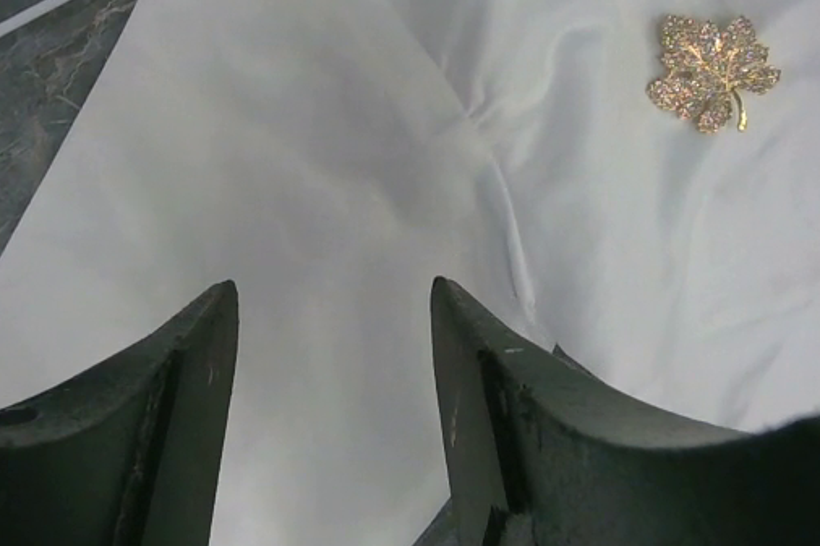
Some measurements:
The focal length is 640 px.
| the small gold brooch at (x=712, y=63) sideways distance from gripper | 13.2 cm right |
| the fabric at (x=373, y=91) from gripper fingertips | 9.7 cm |
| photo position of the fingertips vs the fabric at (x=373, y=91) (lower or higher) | lower |
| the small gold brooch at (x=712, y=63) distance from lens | 22.2 cm |
